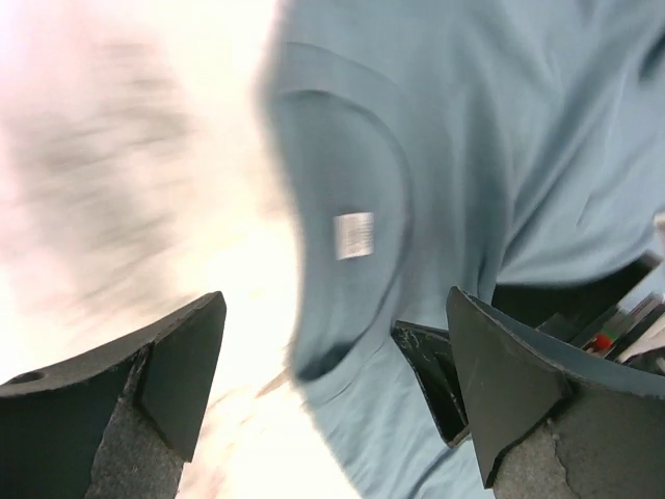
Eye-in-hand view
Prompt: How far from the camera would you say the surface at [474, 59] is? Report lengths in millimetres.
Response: 284 mm

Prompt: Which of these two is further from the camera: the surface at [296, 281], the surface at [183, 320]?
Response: The surface at [296, 281]

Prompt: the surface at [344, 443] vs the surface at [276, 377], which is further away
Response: The surface at [344, 443]

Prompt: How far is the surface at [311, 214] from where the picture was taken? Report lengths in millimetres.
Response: 233 mm

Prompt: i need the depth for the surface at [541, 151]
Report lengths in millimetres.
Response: 348 mm

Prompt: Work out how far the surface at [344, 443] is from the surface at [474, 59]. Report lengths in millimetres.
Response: 284 mm

